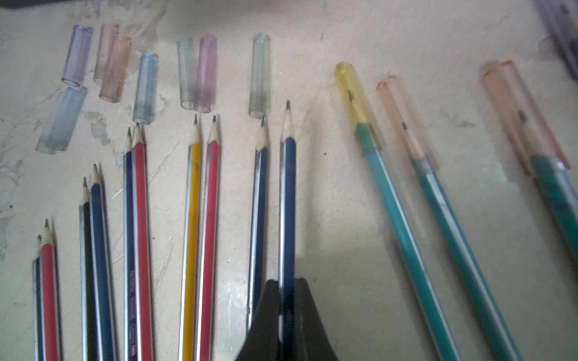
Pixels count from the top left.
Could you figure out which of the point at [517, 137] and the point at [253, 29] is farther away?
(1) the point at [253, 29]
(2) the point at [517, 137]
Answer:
1
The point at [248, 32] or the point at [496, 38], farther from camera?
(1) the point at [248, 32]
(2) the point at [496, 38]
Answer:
1
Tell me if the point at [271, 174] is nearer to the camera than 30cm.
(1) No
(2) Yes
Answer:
2
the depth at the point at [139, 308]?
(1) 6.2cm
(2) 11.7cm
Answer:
2
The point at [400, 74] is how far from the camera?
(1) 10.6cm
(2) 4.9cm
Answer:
1
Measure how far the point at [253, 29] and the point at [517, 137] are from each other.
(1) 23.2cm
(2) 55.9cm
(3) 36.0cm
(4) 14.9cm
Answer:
4
